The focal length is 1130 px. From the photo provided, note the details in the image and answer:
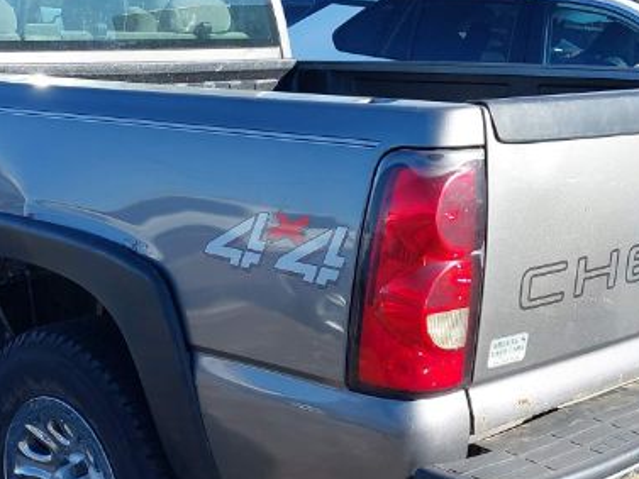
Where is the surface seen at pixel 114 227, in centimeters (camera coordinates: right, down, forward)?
(-49, -3, 266)

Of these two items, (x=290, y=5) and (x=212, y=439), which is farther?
(x=290, y=5)

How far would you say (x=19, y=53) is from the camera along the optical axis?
159 inches

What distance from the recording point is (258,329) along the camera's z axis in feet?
7.79

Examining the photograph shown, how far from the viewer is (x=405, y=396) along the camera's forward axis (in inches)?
88.5

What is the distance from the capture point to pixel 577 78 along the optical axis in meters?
4.07

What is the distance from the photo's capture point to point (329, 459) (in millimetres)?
2331

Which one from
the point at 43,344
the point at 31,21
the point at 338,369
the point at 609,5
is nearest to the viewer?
the point at 338,369

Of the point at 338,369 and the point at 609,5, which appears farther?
the point at 609,5

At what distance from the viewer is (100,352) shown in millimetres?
2800

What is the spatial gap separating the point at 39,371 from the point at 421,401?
1117mm

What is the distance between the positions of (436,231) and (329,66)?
267 cm

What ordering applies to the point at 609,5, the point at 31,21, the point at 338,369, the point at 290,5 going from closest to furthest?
the point at 338,369
the point at 31,21
the point at 609,5
the point at 290,5

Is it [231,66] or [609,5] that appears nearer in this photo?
[231,66]

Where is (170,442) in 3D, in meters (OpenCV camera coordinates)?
(-0.35, 0.47, 2.60)

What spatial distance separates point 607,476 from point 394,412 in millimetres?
486

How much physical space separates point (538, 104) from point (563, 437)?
711 mm

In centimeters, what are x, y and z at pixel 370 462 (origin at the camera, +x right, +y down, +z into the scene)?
(10, 45, 228)

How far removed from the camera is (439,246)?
2.20 meters

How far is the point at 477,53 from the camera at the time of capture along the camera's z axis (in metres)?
7.38

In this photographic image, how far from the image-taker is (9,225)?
2.89 meters

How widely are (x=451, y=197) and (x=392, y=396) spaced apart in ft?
1.35

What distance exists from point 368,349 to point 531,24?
5.27 metres
